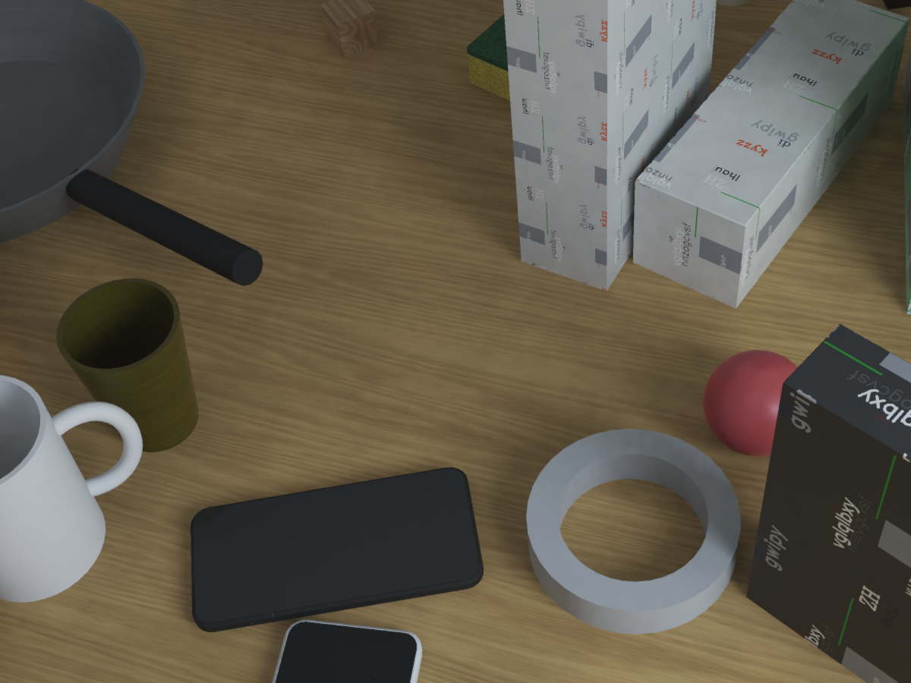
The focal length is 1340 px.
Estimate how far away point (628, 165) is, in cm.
76.1
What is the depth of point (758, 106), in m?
0.797
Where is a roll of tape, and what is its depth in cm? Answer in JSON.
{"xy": [633, 597], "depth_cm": 65.1}
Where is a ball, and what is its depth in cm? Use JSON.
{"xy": [746, 400], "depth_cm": 68.7}
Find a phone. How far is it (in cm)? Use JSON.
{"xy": [333, 549], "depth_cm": 70.1}
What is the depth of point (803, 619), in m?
0.644
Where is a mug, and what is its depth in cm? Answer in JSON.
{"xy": [52, 492], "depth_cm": 66.4}
